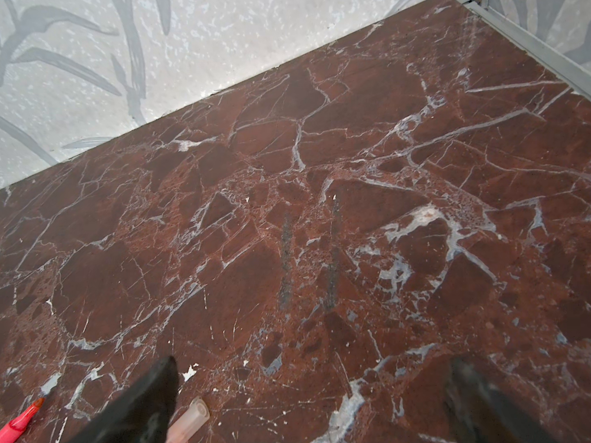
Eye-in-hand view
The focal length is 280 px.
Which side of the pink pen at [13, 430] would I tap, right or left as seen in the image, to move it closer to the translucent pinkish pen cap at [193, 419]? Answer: left
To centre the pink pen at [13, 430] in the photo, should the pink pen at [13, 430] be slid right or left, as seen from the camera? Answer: right
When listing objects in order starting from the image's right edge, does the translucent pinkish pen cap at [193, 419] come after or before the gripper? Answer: after
